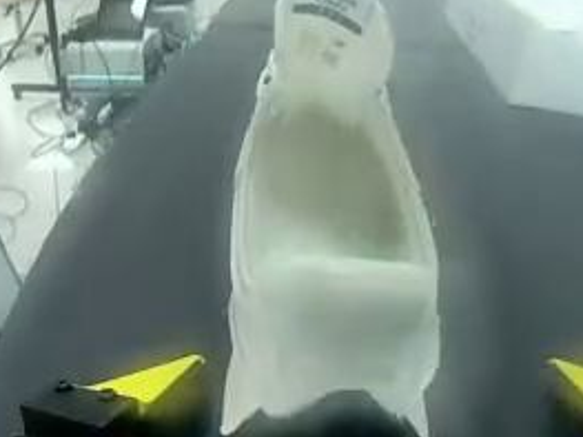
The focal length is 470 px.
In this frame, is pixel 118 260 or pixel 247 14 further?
pixel 247 14

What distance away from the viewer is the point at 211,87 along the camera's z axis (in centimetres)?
46.1

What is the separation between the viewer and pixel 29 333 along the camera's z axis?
0.763 feet

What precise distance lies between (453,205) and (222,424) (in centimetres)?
22.3

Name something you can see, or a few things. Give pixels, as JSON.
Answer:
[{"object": "sneaker", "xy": [331, 214]}]

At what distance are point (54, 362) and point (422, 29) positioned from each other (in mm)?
652

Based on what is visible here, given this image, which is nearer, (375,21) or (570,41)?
(375,21)

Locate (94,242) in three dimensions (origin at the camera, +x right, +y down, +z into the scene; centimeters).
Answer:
(-13.0, 1.7, 28.8)

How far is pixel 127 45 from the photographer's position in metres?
1.782

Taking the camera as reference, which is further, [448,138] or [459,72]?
[459,72]

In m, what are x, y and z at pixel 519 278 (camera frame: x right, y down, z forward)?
(0.144, 0.040, 0.271)

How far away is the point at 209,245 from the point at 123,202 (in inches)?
3.11

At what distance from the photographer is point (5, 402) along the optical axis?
7.81 inches

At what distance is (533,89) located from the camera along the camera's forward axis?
458 millimetres

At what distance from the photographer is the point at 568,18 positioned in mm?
452

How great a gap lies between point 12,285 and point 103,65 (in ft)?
3.850

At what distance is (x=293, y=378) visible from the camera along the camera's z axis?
0.491ft

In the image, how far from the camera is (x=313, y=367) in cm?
14.8
